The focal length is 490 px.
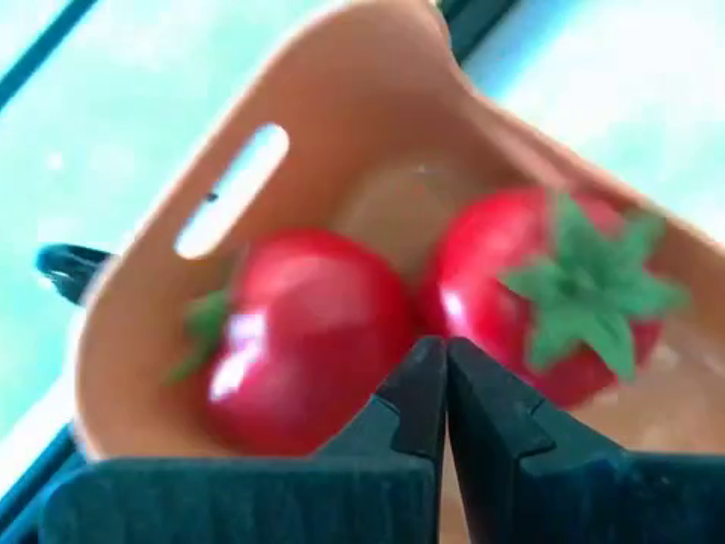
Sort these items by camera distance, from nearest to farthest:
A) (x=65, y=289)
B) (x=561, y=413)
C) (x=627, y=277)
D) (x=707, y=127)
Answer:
(x=561, y=413), (x=627, y=277), (x=707, y=127), (x=65, y=289)

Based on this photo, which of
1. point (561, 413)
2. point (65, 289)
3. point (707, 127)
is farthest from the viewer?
point (65, 289)

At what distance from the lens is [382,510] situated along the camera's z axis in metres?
0.04

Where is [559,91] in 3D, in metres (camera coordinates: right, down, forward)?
(0.077, -0.070, 0.185)

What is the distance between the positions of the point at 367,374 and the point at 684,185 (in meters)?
0.14

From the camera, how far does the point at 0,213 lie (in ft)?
0.82

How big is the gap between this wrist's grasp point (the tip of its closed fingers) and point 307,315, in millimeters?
40

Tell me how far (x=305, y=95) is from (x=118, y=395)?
3.78 inches

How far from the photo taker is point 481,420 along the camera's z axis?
2.83 inches

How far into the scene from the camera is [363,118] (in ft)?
0.51

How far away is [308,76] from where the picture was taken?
5.33 inches

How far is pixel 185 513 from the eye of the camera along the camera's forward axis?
3.7 cm

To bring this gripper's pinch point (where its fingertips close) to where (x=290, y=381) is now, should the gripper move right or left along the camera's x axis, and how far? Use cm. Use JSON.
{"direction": "left", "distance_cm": 3.7}

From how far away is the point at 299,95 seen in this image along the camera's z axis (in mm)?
138

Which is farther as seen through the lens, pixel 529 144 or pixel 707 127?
pixel 707 127

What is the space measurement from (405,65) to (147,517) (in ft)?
0.43

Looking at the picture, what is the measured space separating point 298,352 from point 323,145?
0.218 feet

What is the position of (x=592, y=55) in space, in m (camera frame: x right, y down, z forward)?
(0.090, -0.085, 0.183)

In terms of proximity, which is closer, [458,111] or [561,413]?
[561,413]

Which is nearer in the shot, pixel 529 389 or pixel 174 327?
pixel 529 389

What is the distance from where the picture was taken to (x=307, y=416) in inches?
5.06

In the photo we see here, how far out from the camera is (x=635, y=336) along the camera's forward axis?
11.1 centimetres

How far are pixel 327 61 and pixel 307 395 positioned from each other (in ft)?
0.29

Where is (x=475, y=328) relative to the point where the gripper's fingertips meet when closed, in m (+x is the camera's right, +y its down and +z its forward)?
(0.007, -0.006, 0.007)

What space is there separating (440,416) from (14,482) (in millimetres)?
217

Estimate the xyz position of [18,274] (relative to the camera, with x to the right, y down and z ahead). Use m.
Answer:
(-0.160, 0.001, 0.242)

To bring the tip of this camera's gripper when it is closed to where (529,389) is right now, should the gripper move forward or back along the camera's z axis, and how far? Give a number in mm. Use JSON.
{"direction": "back", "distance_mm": 32}
